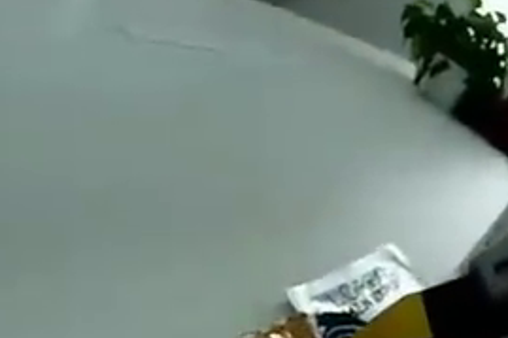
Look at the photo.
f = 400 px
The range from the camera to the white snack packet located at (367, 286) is 0.21 meters.
